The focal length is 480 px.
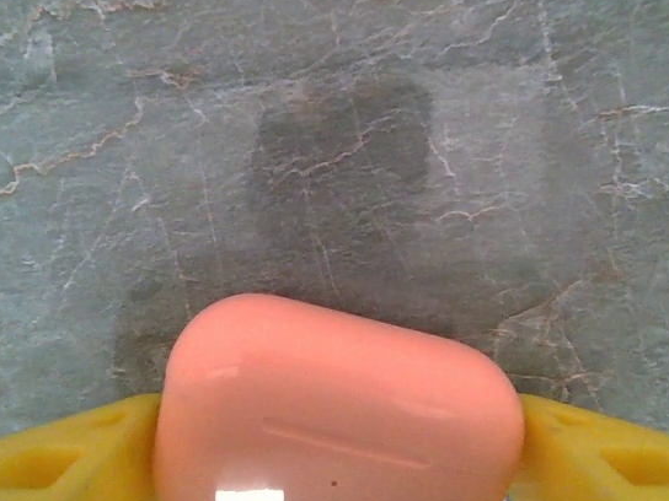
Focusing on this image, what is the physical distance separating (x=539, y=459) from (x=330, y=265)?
47 millimetres

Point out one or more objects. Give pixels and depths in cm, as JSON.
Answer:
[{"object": "coral case", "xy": [338, 419], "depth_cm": 7.2}]

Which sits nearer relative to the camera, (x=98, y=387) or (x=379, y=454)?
(x=379, y=454)

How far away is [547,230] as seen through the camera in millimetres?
87

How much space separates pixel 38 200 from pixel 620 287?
4.26 inches

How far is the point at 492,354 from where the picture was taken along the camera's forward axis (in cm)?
9.2

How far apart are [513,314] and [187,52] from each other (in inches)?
2.96

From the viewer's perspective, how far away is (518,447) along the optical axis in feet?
0.259

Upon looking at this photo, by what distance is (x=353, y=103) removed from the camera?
3.24 inches

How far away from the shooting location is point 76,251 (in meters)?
0.089

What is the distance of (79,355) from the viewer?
0.306 feet

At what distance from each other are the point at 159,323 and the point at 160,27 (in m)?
0.053

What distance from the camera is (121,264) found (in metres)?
0.089

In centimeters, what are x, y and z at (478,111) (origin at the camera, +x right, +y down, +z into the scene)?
(2.5, -2.4, 8.2)

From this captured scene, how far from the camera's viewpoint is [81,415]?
0.264 ft

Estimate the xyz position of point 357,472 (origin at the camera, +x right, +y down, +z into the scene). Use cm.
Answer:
(0.3, 3.4, 7.4)

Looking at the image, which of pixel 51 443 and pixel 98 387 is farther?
pixel 98 387
